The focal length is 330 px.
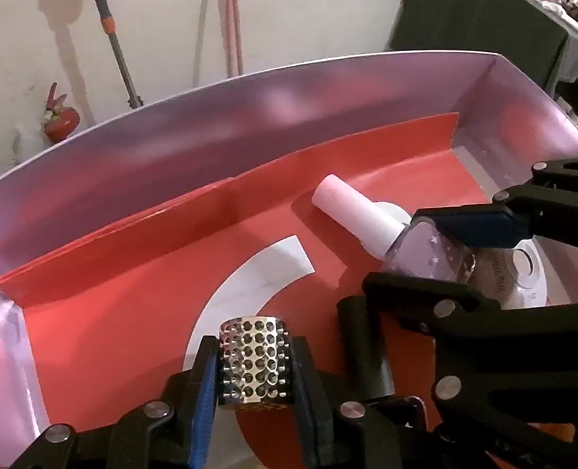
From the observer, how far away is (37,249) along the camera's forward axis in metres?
0.110

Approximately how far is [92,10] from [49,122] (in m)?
0.378

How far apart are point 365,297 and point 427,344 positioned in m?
0.040

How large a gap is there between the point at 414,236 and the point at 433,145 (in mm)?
79

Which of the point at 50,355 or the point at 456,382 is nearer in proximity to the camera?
the point at 456,382

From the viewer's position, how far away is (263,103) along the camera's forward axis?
12.0 centimetres

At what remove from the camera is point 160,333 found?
12.5 cm

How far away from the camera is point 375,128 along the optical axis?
0.506 ft

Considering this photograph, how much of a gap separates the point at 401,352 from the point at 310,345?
4.1cm

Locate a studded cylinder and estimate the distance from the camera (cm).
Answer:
(253, 366), 10.1 cm

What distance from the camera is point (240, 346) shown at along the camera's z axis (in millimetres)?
104

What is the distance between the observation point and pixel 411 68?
0.140m

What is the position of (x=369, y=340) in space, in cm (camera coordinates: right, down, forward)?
(3.1, 3.9, 11.7)

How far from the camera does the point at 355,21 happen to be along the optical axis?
1110 millimetres

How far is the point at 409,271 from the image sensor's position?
12.9cm

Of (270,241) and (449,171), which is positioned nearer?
(270,241)

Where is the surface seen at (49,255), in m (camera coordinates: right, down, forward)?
(-0.099, 0.007, 0.109)

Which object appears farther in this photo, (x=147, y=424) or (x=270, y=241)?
(x=270, y=241)
